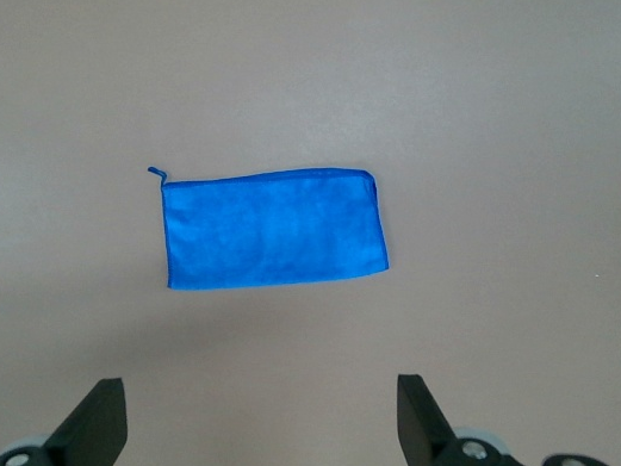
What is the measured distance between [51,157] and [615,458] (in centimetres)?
89.3

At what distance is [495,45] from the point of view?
611 millimetres

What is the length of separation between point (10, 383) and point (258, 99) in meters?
0.52

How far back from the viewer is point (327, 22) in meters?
0.60

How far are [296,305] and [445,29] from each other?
1.381ft

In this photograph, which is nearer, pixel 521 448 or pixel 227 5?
pixel 227 5

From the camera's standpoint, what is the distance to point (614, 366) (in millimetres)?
670

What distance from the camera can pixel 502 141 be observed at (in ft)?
2.05

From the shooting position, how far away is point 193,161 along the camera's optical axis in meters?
0.62

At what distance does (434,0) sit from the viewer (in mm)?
600

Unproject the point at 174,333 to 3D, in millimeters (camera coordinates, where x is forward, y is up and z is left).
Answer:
(635, -138, 188)

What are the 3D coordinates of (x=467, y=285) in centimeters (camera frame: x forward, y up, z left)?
(64.7, -7.2, -21.6)

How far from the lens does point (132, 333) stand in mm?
630

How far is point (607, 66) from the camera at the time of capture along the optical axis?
62.0 cm

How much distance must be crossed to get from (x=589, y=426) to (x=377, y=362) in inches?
12.61

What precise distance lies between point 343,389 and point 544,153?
0.42 meters

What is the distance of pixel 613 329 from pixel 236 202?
21.84 inches

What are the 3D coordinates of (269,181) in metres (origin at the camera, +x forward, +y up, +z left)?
(0.620, 0.069, 0.055)

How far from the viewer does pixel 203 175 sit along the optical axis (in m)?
0.62
